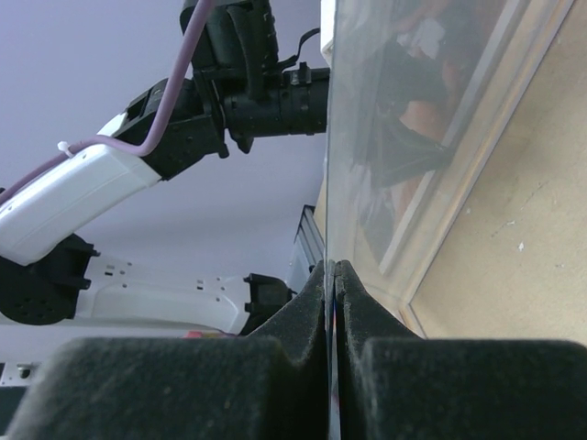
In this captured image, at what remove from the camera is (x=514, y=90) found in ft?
1.018

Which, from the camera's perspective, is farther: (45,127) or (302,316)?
(45,127)

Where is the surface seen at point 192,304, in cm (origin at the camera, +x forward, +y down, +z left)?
(50.6, 10.5, 12.3)

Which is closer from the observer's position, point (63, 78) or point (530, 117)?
point (530, 117)

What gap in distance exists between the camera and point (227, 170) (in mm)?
776

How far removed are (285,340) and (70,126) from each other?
73.7 centimetres

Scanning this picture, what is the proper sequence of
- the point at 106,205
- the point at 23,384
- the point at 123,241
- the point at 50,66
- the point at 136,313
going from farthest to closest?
the point at 23,384
the point at 123,241
the point at 50,66
the point at 136,313
the point at 106,205

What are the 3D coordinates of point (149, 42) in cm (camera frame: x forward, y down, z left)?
(65.0, -27.6, 22.3)

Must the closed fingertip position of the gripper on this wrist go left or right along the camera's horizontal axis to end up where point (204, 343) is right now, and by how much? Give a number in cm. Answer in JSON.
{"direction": "left", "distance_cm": 2.3}

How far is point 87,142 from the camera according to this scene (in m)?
0.364

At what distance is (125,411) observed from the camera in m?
0.032

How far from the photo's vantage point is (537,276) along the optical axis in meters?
0.267

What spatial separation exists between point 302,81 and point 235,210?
0.516 metres

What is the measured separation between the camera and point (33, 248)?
0.409 metres

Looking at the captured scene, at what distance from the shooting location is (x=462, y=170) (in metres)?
0.355

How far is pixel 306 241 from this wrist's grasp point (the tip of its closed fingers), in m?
0.661

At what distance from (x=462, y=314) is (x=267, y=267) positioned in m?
0.603

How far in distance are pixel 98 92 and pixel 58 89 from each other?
0.056 metres

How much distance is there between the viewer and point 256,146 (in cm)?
75.8

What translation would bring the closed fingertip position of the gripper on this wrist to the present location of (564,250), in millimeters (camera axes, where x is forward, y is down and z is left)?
(100, 3, -168)

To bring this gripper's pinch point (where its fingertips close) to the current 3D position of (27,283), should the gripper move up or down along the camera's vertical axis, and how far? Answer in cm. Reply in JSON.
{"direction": "down", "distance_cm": 4.6}

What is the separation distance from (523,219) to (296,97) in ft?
0.670

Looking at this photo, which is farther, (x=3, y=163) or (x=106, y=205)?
(x=3, y=163)

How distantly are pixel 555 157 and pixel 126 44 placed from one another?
2.059 ft

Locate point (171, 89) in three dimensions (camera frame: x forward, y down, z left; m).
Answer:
(0.310, -0.097, 0.090)

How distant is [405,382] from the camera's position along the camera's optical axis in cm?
3.1

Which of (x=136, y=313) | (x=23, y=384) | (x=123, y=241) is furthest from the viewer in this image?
(x=23, y=384)
